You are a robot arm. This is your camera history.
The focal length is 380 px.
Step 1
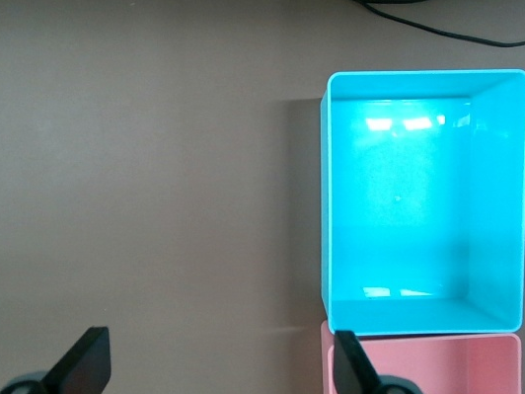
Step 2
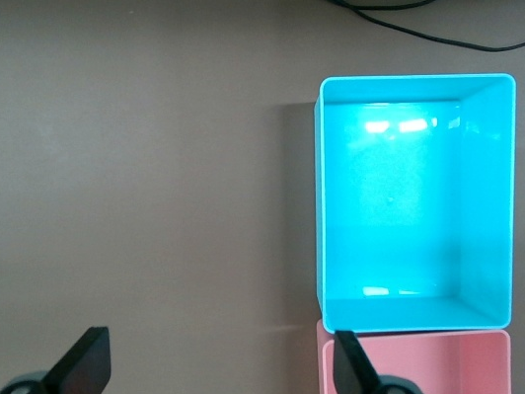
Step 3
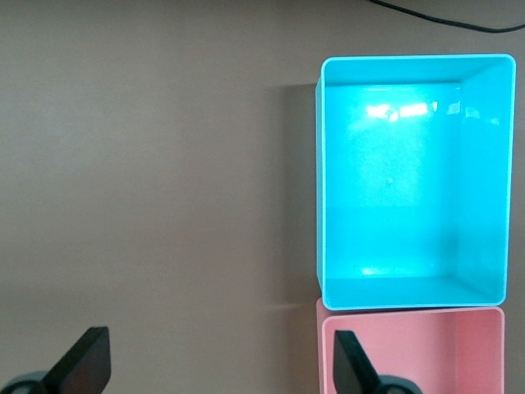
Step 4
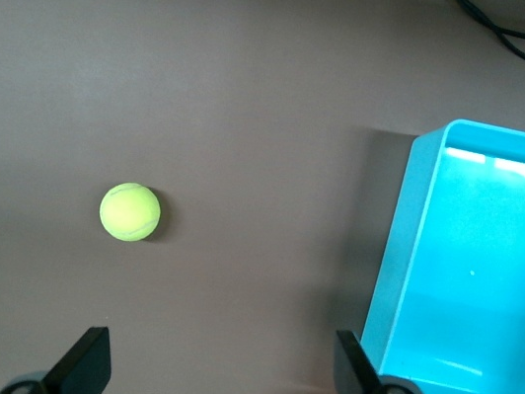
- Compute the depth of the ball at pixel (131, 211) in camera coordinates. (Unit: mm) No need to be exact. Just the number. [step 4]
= 410
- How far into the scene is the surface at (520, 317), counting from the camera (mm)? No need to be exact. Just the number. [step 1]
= 473
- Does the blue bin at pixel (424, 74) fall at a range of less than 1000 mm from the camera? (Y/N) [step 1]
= Y
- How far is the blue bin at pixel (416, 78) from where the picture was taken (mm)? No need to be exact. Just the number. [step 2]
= 473
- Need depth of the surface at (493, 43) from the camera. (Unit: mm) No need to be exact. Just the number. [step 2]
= 574
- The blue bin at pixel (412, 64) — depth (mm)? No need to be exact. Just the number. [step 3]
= 493
